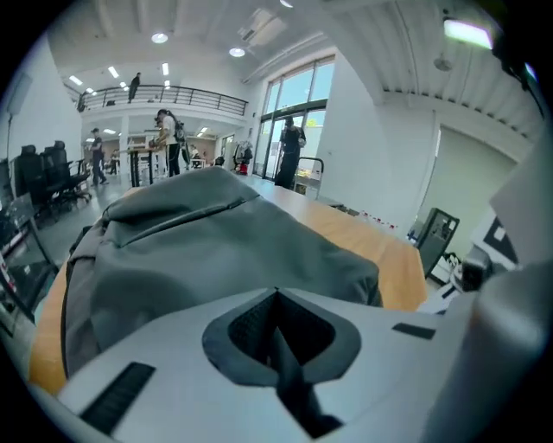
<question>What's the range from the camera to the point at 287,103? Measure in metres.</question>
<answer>Maybe 3.51 m.</answer>
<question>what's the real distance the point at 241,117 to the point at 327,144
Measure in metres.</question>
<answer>It's about 4.60 m.</answer>
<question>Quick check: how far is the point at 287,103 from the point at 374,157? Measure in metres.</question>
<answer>About 3.54 m, straight-line.</answer>
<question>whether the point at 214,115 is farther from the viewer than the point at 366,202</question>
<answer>Yes.</answer>
